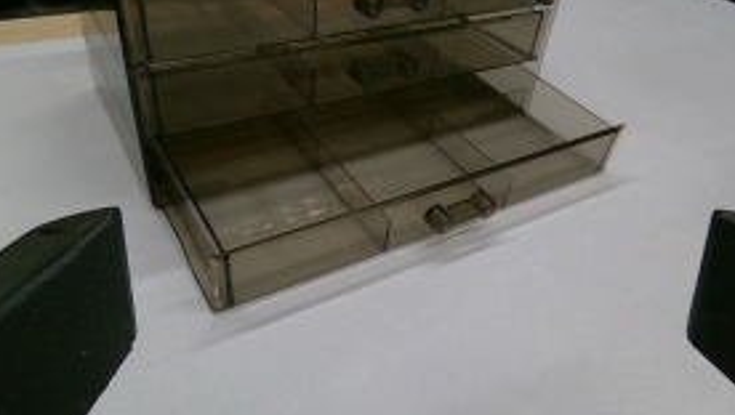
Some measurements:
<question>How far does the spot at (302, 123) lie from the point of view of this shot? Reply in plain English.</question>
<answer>From the look of it, the spot at (302, 123) is 32.5 centimetres from the camera.</answer>
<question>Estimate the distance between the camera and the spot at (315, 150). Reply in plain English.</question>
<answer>From the look of it, the spot at (315, 150) is 31.0 centimetres from the camera.</answer>
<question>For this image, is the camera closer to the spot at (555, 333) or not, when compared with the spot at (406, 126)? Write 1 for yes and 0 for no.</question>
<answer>1</answer>
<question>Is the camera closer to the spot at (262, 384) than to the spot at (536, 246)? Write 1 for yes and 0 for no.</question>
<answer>1</answer>
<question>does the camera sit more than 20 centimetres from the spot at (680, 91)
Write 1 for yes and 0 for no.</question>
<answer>1</answer>
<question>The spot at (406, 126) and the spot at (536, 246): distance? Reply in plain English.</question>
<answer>The estimated distance from the spot at (536, 246) to the spot at (406, 126) is 11.0 centimetres.</answer>
